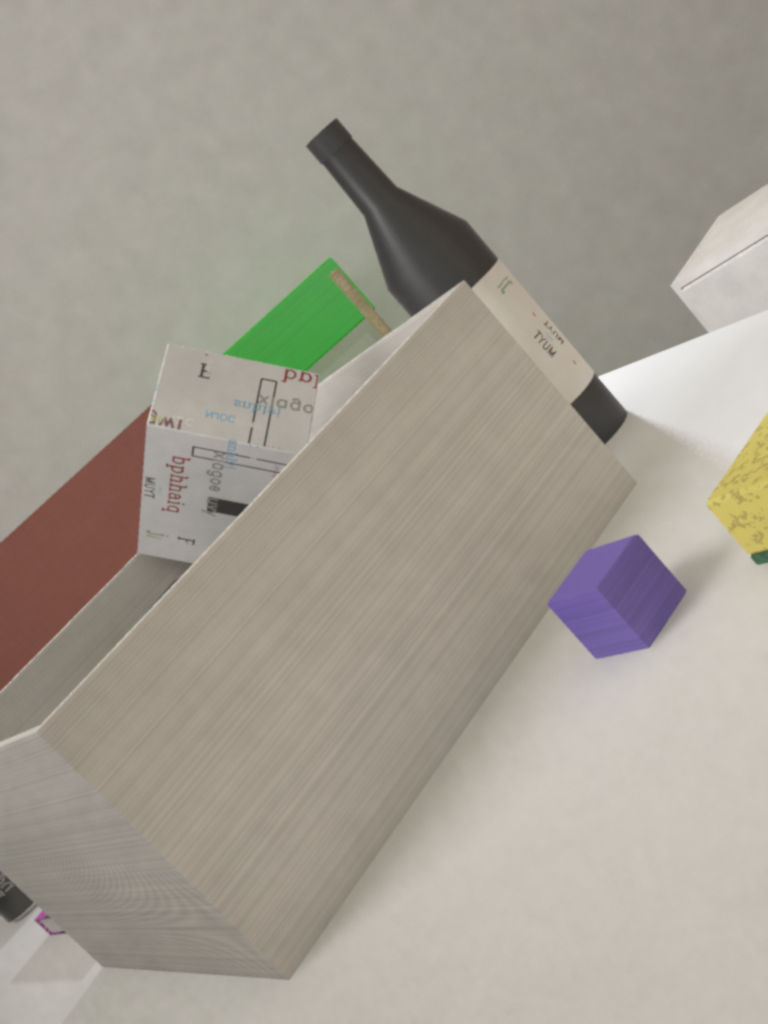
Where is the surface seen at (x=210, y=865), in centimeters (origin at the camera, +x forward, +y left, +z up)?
(61.4, 8.2, -16.7)

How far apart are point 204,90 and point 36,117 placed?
1.410ft

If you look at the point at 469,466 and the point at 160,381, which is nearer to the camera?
the point at 469,466

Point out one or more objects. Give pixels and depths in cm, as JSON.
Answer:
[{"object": "box", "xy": [216, 445], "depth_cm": 80.1}]

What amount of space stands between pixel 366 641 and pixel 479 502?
11.8 centimetres

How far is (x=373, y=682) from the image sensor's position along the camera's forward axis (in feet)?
2.254

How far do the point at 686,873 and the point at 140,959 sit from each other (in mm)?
414

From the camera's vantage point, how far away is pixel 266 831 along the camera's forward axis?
0.633 metres

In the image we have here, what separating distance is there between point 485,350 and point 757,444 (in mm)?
221

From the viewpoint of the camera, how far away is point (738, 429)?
2.536 feet

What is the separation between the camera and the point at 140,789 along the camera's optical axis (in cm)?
60.6

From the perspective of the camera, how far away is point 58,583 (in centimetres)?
185.9

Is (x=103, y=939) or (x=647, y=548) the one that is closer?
(x=647, y=548)

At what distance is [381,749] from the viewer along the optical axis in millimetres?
679

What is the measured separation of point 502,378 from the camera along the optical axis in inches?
31.16

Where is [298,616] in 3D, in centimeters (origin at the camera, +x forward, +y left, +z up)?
(67.4, 4.4, -5.4)

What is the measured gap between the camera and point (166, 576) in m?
0.920

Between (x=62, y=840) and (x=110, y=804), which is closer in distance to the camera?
(x=110, y=804)
